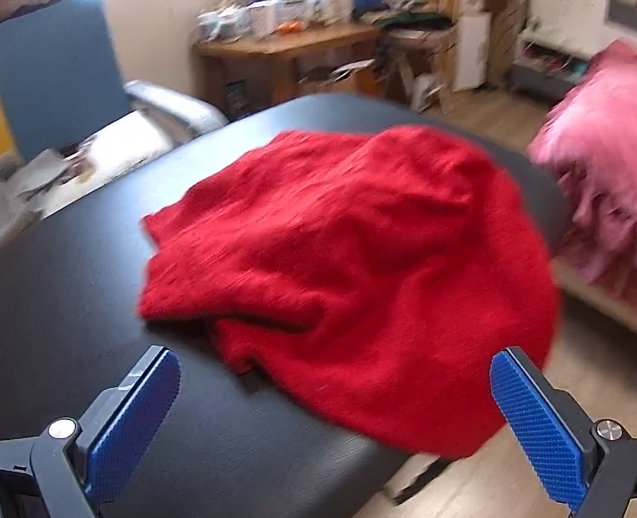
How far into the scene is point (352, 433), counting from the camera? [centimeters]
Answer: Around 18.1 centimeters.
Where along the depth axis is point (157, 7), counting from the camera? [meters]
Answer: Around 1.004 meters.
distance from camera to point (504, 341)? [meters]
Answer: Around 0.213 meters.
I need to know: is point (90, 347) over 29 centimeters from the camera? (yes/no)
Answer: No.
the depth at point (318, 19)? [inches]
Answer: Around 41.7 inches.
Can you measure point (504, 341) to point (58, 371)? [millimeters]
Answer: Around 302 millimeters.
